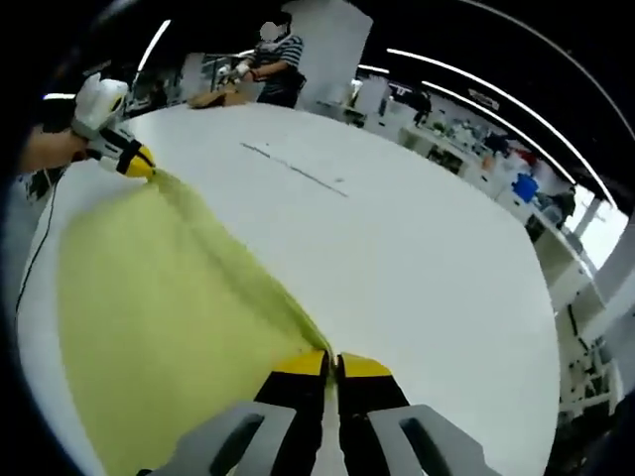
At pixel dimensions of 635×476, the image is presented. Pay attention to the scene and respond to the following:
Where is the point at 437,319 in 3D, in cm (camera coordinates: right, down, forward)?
(10.1, 6.1, 17.0)

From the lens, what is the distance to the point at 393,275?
0.200 metres

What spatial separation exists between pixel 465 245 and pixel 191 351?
36.3 cm

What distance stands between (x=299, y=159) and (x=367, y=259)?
0.850 feet

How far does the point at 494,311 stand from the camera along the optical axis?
0.191 metres

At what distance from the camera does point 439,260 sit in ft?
0.777

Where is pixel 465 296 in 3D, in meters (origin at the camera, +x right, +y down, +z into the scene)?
(0.158, 0.048, 0.201)

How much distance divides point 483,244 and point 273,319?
37.0 centimetres

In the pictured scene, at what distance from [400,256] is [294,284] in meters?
0.123

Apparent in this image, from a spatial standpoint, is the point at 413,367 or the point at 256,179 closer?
the point at 413,367

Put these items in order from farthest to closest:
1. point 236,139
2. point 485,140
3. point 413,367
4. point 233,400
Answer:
point 485,140
point 236,139
point 413,367
point 233,400

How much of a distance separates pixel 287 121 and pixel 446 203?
601 millimetres

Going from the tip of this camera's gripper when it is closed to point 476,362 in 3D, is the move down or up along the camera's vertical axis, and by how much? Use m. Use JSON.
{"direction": "down", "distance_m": 0.045}

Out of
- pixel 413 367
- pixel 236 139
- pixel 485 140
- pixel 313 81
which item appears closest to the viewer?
pixel 413 367

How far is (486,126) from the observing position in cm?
361.1

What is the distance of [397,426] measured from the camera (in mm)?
45

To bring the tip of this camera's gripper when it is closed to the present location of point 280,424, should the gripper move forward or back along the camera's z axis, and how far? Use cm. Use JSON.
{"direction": "back", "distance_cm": 8.1}

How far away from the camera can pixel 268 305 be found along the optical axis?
0.440 ft

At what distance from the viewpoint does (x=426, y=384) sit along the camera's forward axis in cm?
12.3

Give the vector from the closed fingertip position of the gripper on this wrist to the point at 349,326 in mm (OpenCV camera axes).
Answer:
(5, -1, 23)

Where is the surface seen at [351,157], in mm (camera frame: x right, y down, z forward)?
(54, -222, 445)

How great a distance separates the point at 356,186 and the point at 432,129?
210.30 inches

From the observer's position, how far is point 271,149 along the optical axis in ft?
1.259

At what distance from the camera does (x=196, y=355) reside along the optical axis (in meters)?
0.101

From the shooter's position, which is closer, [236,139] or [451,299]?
[451,299]

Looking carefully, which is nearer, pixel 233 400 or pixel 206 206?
pixel 233 400

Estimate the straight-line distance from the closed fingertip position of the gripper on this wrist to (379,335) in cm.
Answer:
3.6
